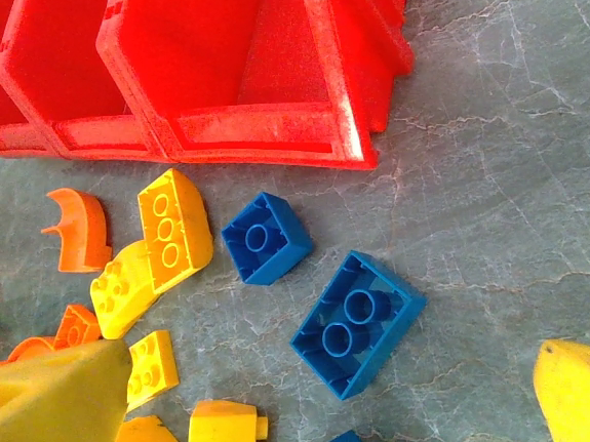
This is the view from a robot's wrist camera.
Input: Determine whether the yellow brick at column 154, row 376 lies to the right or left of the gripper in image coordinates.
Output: left
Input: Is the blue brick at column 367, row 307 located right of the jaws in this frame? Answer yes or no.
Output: yes
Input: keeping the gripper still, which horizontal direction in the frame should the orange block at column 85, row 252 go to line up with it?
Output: right
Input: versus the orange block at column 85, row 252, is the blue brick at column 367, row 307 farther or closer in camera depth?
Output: closer
